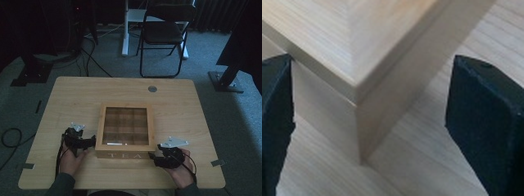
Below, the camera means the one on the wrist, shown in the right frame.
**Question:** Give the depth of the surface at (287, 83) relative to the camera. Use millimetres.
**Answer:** The surface at (287, 83) lies at roughly 86 mm from the camera.

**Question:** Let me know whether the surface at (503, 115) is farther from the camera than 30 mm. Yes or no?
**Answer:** yes

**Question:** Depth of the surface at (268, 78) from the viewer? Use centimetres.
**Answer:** In camera coordinates, the surface at (268, 78) has a depth of 7.8 cm.

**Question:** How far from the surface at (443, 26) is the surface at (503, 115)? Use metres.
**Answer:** Going straight from the surface at (503, 115) to the surface at (443, 26) covers 0.052 m.

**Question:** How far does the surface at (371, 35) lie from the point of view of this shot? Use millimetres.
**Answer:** The surface at (371, 35) lies at roughly 85 mm from the camera.

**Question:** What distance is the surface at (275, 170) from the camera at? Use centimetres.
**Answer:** The camera is separated from the surface at (275, 170) by 7.7 cm.

